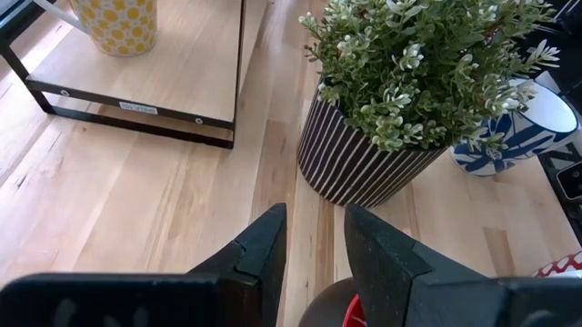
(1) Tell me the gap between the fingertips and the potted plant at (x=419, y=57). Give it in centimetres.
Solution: 12.5 centimetres.
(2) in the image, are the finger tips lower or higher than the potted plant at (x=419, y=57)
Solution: The finger tips are lower in the image.
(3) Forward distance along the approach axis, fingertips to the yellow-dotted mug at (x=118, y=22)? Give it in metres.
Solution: Around 0.218 metres to go.
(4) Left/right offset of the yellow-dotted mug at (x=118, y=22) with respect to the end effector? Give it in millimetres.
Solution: Probably 181 millimetres to the left.
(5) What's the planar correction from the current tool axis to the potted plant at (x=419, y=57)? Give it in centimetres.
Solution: It's 6.5 centimetres to the right and 5.7 centimetres up in the gripper's frame.
